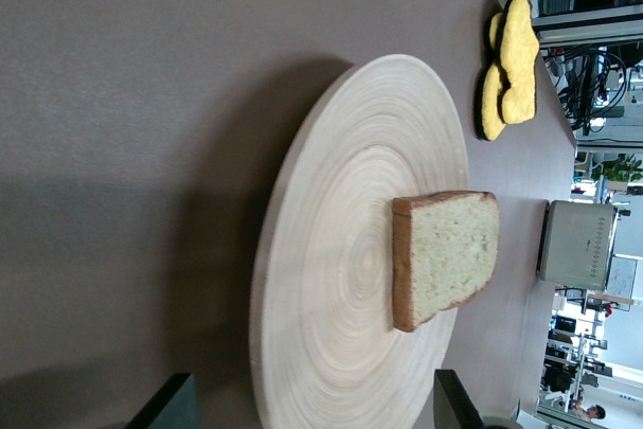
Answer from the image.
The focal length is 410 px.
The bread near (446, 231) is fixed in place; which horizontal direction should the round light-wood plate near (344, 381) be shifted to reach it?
right
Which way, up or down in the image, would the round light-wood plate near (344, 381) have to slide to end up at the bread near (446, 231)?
up
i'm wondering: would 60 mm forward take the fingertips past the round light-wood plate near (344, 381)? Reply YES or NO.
NO.
